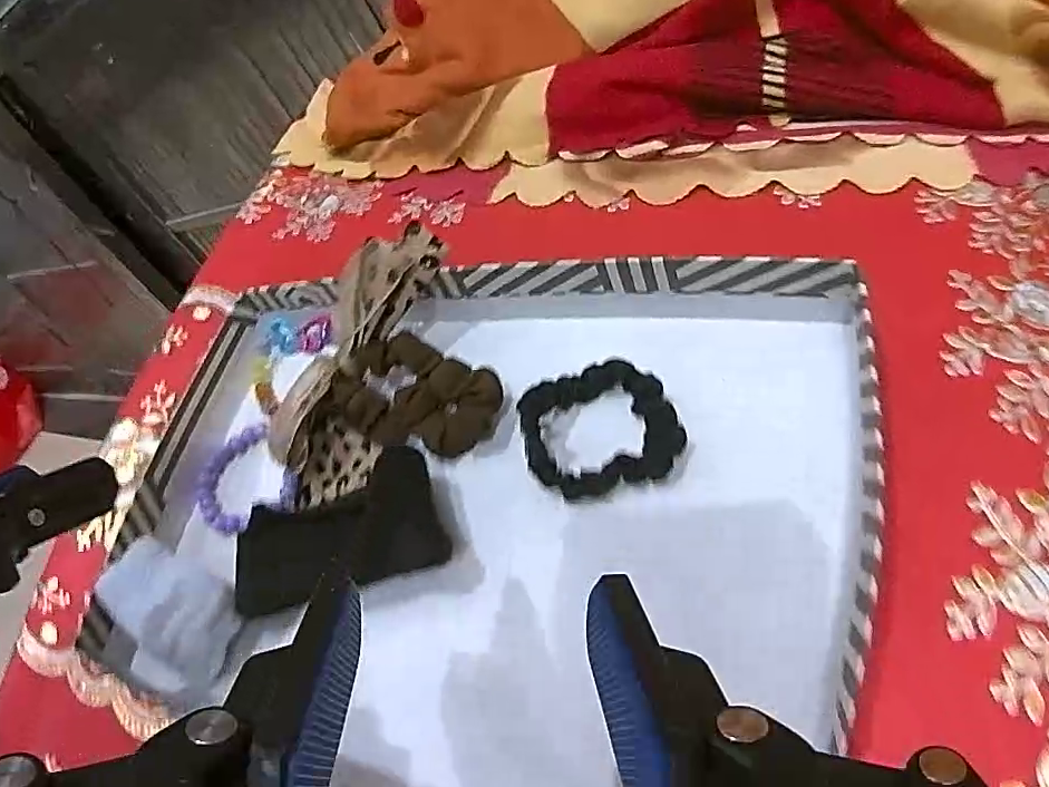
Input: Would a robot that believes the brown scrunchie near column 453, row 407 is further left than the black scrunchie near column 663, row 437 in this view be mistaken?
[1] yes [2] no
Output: [2]
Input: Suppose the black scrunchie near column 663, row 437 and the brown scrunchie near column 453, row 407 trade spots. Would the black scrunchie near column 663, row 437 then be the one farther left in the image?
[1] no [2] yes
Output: [2]
